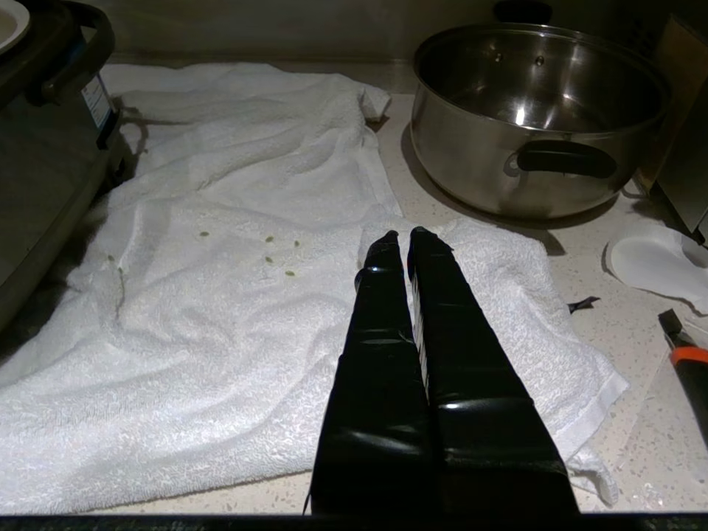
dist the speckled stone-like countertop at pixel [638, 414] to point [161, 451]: 33.0 centimeters
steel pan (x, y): [534, 110]
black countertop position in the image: no black countertop visible
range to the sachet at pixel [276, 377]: no sachet in this image
